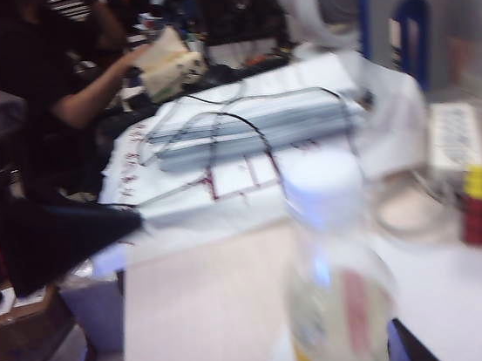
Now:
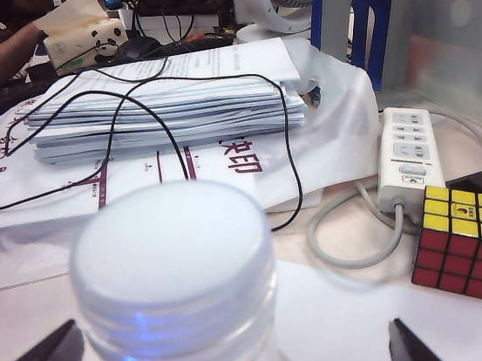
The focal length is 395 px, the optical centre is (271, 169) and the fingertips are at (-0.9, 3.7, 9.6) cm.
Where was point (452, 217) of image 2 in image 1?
out of view
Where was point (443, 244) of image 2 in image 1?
out of view
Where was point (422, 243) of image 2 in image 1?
[469, 210]
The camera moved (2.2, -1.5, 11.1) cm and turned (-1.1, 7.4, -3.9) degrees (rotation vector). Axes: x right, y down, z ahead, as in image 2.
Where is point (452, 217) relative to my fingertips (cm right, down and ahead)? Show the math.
In image 1: out of view, so can't triangulate
Depth by eye ≈ 29.3 cm
Right of the camera = (x - centre x) × depth / focal length = (452 - 271) × 29.3 / 395 = 13.4 cm
Down from the camera = (y - centre y) × depth / focal length = (217 - 169) × 29.3 / 395 = 3.6 cm
From the fingertips = (right, down, depth) - fingertips = (13.4, 3.6, 29.3) - (-0.9, 3.7, 9.6) = (14.3, -0.1, 19.7) cm
Is that point where the fingertips would close? no
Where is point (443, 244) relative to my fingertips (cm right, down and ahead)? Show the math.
In image 1: out of view, so can't triangulate
Depth by eye ≈ 28.7 cm
Right of the camera = (x - centre x) × depth / focal length = (443 - 271) × 28.7 / 395 = 12.5 cm
Down from the camera = (y - centre y) × depth / focal length = (244 - 169) × 28.7 / 395 = 5.4 cm
From the fingertips = (right, down, depth) - fingertips = (12.5, 5.4, 28.7) - (-0.9, 3.7, 9.6) = (13.4, 1.7, 19.1) cm
Is that point where the fingertips would close? no
